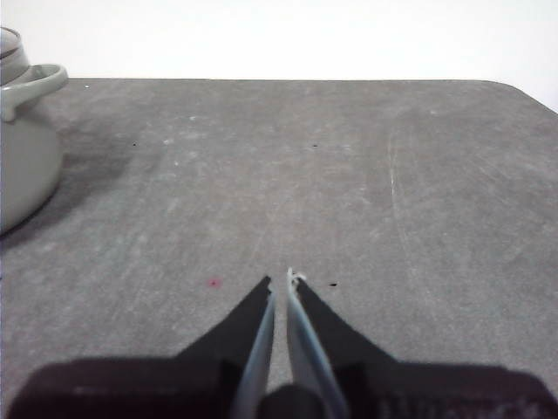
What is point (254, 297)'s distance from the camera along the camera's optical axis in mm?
110

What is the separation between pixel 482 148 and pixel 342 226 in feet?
0.820

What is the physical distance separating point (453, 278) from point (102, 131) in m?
0.461

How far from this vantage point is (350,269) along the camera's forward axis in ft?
1.009

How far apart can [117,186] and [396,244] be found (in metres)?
0.284

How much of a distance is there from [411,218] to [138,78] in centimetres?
58.5

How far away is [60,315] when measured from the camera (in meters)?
0.268

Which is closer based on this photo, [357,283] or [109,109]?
[357,283]

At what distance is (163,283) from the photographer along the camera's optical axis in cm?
29.4

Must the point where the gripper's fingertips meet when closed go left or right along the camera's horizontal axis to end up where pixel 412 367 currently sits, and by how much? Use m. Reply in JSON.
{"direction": "right", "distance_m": 0.018}

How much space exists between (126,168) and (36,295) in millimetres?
190

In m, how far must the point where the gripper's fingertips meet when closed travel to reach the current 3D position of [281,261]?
0.182

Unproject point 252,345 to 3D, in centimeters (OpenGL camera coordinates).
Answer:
(-0.7, -2.9, -8.4)

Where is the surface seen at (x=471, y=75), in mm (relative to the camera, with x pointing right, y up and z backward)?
(334, 240, -713)

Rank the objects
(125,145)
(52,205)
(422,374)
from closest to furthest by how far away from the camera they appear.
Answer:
1. (422,374)
2. (52,205)
3. (125,145)

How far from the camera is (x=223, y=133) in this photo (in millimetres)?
523

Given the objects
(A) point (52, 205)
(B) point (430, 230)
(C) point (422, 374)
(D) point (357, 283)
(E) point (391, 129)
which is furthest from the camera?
(E) point (391, 129)

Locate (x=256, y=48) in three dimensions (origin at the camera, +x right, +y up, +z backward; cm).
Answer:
(-5.1, 27.9, -68.9)

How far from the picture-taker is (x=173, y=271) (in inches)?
11.98

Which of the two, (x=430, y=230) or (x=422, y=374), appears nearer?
(x=422, y=374)

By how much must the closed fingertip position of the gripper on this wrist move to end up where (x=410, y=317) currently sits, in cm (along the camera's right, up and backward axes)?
(8.5, -4.9, -13.6)

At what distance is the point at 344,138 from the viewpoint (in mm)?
512

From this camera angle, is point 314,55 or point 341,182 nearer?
point 341,182

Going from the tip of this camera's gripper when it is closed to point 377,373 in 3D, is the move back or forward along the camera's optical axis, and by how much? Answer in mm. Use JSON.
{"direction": "back", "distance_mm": 78}

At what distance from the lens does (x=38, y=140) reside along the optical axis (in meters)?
0.337

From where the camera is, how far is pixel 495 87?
2.268 ft

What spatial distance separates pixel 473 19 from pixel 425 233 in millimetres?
498
